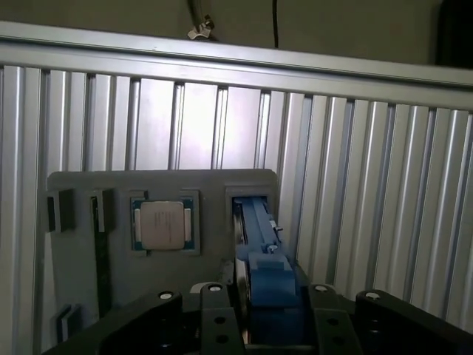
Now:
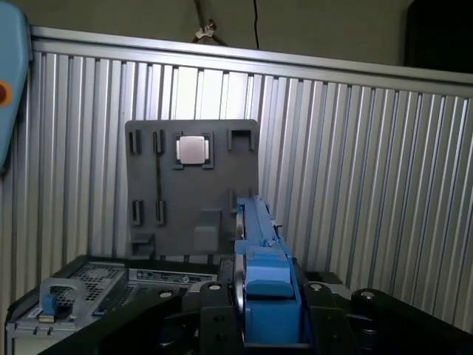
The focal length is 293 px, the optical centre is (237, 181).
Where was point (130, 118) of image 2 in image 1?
[57, 167]
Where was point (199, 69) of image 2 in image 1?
[175, 83]
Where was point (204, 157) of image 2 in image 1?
[183, 239]
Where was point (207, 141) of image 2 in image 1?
[188, 211]
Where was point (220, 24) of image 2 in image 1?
[218, 21]
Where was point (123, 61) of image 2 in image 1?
[44, 70]
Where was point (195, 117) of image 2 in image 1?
[170, 166]
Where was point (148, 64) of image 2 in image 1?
[89, 75]
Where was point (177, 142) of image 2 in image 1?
[137, 212]
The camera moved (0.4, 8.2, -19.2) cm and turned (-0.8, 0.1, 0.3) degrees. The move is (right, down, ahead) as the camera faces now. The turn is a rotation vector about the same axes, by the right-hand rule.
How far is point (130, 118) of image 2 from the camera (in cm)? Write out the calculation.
Match in image 1: (57, 167)
Lens distortion: small
Corrected for the turn = (57, 167) rotated by (0.8, -0.1, -0.3) degrees = (56, 164)
Parallax in x = 56 − 130 = -74 px
Pixels from centre = 56 − 237 = -181 px
Depth = (focal length × move right − pixels from centre × move ahead) ÷ parallax = (293 × 0.4 − (-181) × (-19.2)) ÷ (-74) = (117.2 − 3475.2) ÷ (-74) = -3358 ÷ (-74) = 45.4 cm
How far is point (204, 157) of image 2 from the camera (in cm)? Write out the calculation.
Match in image 1: (183, 239)
Lens distortion: small
Corrected for the turn = (183, 239) rotated by (0.8, -0.1, -0.3) degrees = (183, 235)
Parallax in y = 235 − 157 = 78 px
Pixels from centre = 235 − 181 = 54 px
Depth = (focal length × move down − pixels from centre × move ahead) ÷ parallax = (293 × 8.2 − 54 × (-19.2)) ÷ 78 = (2402.6 − (-1036.8)) ÷ 78 = 3439.4 ÷ 78 = 44.1 cm
